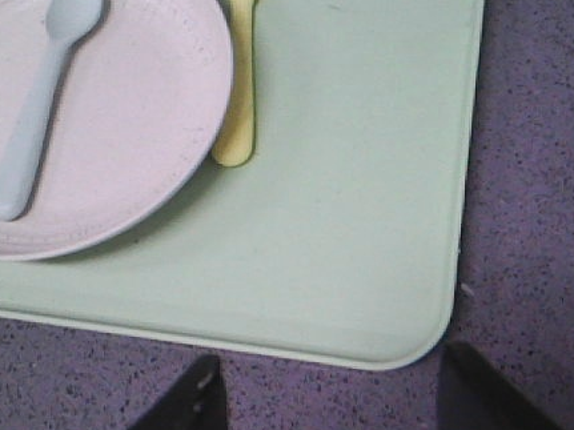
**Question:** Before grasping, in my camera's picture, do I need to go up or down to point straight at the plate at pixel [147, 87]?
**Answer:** Up.

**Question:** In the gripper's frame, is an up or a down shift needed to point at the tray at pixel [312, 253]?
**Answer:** Down.

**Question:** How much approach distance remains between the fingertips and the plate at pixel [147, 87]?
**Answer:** About 26.6 cm.

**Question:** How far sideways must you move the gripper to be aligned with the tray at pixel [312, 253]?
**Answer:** Left: 1.2 cm.

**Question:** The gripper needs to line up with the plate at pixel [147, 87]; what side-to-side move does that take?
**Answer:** Left: 10.4 cm.

